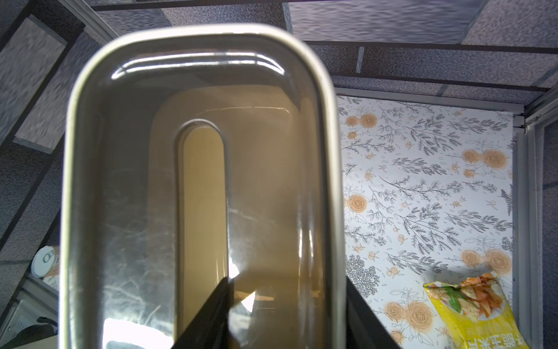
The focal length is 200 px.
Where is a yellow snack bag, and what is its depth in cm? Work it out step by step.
Position in the image: (470, 311)
Opposite edges: (448, 328), (508, 302)
Span in the image = √((508 - 448)² + (328 - 302)²) = 65 px
Actual span ≈ 10.4 cm
Distance = focal length × actual span / span in the image = 200 × 10.4 / 65 = 32.0 cm
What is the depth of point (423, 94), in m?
0.504
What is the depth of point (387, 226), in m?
0.419
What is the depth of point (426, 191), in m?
0.422
